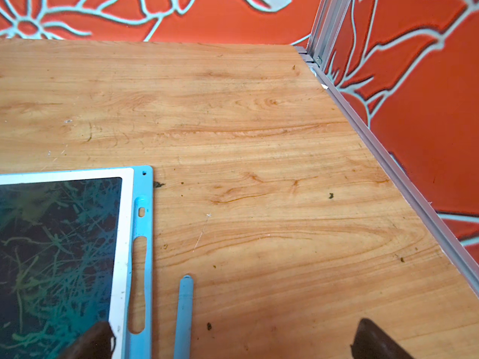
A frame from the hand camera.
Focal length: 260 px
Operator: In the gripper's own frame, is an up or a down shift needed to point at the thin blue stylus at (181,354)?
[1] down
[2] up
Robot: 1
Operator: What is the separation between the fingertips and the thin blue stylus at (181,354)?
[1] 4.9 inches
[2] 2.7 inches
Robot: 2
